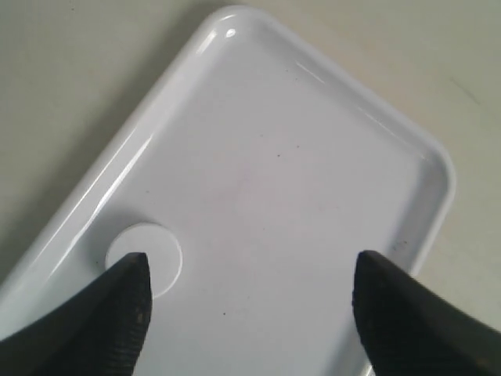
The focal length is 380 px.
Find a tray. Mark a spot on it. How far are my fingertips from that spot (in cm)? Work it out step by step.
Where the fingertips would meet: at (254, 281), depth ≈ 12.0 cm
Tray: at (277, 168), depth ≈ 23.9 cm
Forward = object depth - fingertip depth = 23.9 - 12.0 = 11.9 cm
Right of the fingertips ≈ 1.6 cm
Down from the fingertips ≈ -3.6 cm
Distance = √(forward² + right² + down²) = √(11.9² + 1.6² + (-3.6)²) = 12.5 cm
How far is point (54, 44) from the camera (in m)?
0.218
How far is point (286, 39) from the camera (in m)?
0.248
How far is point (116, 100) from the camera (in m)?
0.223
